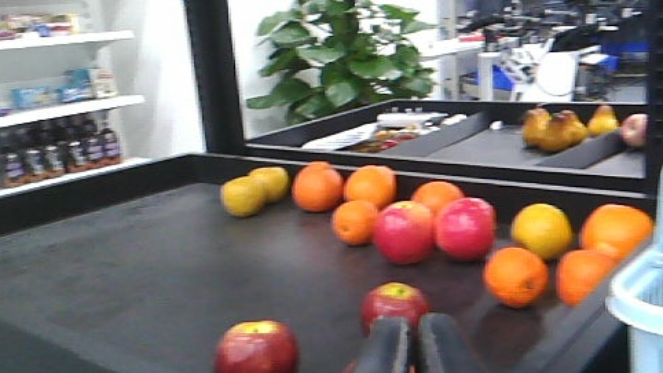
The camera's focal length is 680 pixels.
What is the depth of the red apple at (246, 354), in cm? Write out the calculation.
Physical size ≈ 7.6 cm
Edges: (219, 345), (296, 371)
Size in the image = √((296 − 219)² + (371 − 345)²) = 81 px
Distance = focal length × physical size / size in the image = 680 × 7.6 / 81 = 63.8 cm
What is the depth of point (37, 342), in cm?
68.8
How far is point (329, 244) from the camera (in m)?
1.11
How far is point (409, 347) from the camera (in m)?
0.10
